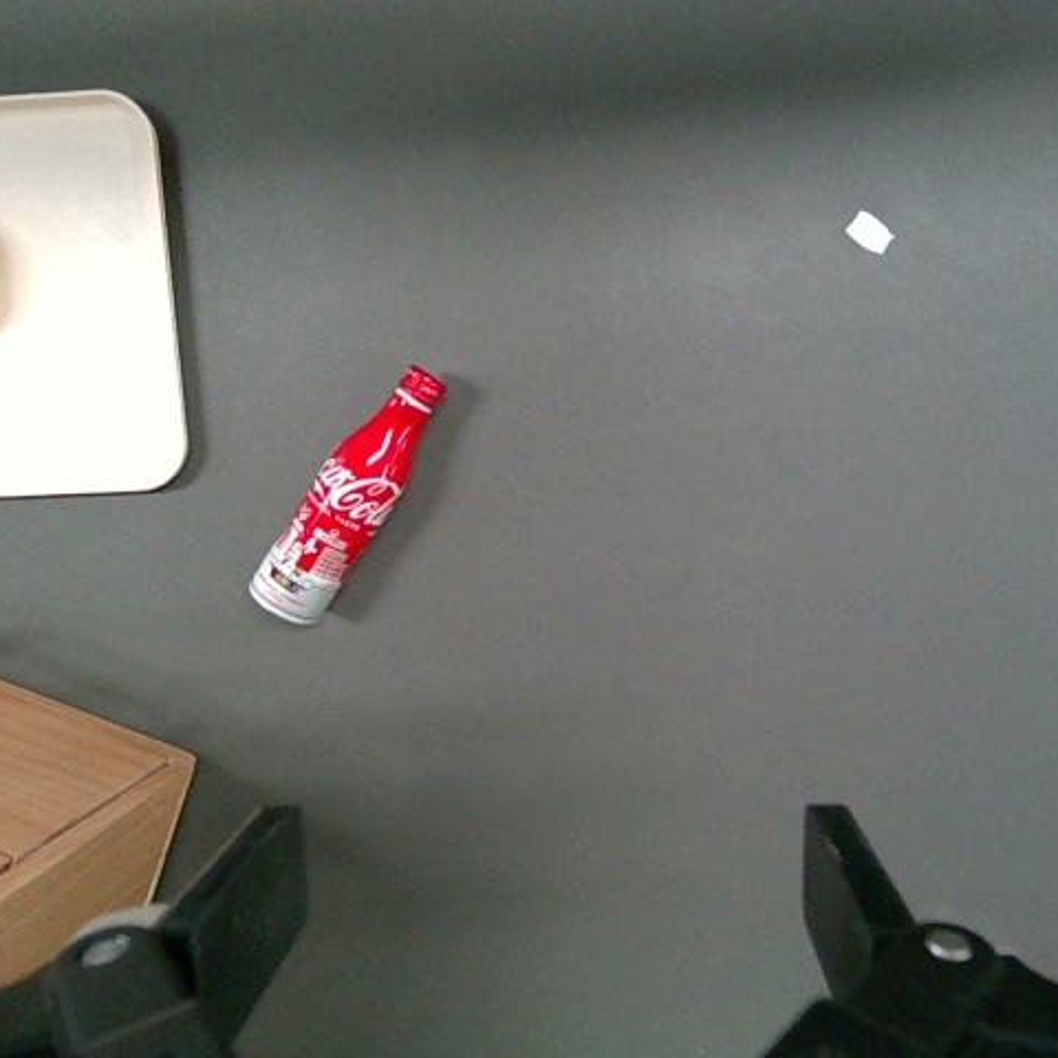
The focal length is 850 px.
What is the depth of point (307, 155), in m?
0.572
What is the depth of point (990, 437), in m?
0.576
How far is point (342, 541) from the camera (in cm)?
55.2
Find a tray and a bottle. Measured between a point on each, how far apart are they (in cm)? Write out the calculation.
Tray: pixel (47, 395), depth ≈ 59.4 cm
Bottle: pixel (355, 490), depth ≈ 54.2 cm
Offset across the image ≈ 24.4 cm
Depth offset = 59.4 - 54.2 = 5.2 cm
Distance = √(offset across the image² + depth offset²) = √(24.4² + 5.2²) = 24.9 cm
